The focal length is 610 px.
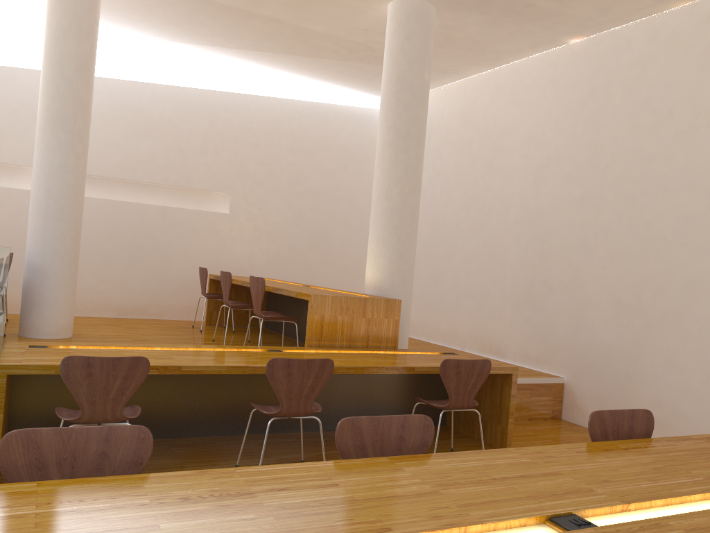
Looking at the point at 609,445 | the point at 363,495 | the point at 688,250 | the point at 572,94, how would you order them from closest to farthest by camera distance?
the point at 363,495
the point at 609,445
the point at 688,250
the point at 572,94

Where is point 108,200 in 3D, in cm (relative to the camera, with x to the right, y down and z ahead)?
(-289, -77, 720)

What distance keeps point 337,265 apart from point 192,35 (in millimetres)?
3458

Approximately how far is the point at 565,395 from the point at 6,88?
659 cm

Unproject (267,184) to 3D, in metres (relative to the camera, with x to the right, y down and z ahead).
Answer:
(-1.15, -1.08, 8.06)

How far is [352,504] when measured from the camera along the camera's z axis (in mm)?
1548

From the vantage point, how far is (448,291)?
7.25 meters

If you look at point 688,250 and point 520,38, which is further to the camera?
point 520,38

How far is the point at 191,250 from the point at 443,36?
3.91 metres

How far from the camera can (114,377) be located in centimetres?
286

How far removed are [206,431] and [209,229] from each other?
407cm

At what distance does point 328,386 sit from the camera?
14.7ft

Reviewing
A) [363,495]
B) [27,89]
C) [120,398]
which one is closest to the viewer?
[363,495]

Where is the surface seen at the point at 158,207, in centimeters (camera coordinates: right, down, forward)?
(-238, -72, 745)

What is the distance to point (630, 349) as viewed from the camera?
4963 millimetres

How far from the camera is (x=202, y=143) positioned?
7668 millimetres

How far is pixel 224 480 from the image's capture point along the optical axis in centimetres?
164

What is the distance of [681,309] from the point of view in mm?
4592

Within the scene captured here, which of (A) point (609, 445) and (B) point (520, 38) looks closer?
(A) point (609, 445)

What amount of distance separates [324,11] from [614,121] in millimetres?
2805

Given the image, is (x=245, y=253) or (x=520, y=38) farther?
(x=245, y=253)

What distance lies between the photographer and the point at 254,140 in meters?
7.96

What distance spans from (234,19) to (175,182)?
2194 mm
